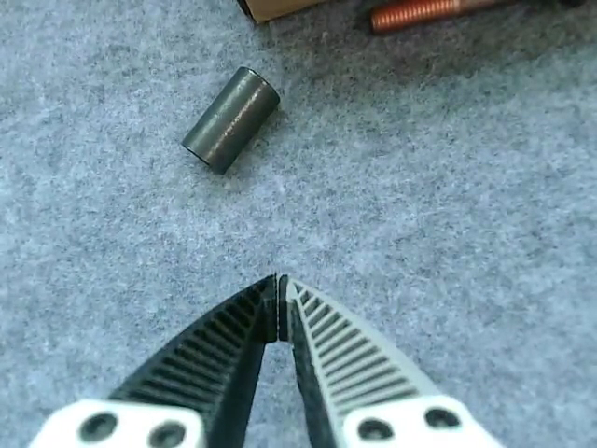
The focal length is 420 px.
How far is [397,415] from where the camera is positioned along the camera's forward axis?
74 mm

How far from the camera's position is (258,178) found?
14.9cm

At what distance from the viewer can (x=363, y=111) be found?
14.6cm

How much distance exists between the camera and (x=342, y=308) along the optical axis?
11.0cm

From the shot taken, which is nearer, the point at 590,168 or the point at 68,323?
the point at 590,168

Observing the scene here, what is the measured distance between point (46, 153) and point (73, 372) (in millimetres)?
83

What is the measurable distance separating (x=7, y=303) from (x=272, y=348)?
102mm

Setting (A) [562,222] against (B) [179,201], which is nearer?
(A) [562,222]

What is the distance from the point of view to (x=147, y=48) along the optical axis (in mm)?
163

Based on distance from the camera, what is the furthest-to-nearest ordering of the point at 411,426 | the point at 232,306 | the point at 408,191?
the point at 408,191, the point at 232,306, the point at 411,426

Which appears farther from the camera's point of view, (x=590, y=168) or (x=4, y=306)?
(x=4, y=306)

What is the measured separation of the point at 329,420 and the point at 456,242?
7.8 cm

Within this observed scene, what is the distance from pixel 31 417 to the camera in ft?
0.494

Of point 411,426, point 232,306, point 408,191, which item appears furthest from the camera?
point 408,191

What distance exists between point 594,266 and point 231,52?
14.1cm

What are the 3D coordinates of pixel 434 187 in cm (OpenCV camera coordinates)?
(4.5, -1.2, 13.8)

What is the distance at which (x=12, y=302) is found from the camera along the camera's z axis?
157 millimetres

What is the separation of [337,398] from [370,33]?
122 mm

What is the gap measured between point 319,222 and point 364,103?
4.4 centimetres

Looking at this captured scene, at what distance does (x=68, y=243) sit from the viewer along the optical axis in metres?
0.157

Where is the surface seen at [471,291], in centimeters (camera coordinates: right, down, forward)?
(5.4, 2.1, 13.2)

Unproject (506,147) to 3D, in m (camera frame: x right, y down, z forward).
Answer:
(0.067, -0.025, 0.136)

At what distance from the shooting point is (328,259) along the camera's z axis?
0.141 m
